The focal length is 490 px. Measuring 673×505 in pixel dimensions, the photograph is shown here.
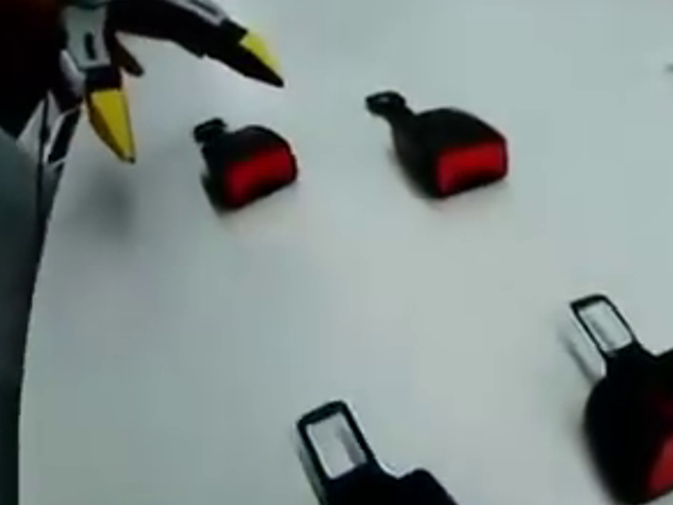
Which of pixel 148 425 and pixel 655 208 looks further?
pixel 655 208

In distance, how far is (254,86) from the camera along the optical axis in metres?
0.473

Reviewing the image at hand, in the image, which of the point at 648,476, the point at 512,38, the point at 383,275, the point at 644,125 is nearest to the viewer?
the point at 648,476

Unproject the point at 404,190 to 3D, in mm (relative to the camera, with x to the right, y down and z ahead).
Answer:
(40, -37, 285)

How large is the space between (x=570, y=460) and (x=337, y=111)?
0.314 meters

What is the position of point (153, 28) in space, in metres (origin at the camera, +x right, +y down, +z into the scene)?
(-0.136, -0.171, 0.320)

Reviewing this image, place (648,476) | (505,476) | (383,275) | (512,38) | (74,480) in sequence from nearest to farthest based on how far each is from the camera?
(648,476), (505,476), (74,480), (383,275), (512,38)

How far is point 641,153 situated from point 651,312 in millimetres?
148

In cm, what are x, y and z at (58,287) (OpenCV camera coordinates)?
(-18.5, 1.7, 28.7)

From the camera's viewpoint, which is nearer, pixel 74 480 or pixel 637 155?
pixel 74 480

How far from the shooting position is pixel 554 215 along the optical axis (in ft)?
0.807

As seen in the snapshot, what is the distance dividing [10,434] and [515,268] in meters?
0.303

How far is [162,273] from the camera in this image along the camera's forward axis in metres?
0.271

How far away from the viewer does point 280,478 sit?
0.541 ft

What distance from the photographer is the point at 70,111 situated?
937 mm

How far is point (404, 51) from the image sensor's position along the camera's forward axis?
1.566 feet

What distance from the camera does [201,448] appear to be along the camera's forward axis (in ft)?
0.592

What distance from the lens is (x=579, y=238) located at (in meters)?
0.229

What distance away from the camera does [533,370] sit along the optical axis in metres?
0.179

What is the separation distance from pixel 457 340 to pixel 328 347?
5.5 centimetres

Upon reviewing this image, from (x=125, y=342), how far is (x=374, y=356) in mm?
131

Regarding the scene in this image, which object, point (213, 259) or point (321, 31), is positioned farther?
point (321, 31)

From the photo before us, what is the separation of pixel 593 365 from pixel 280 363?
13.3 cm
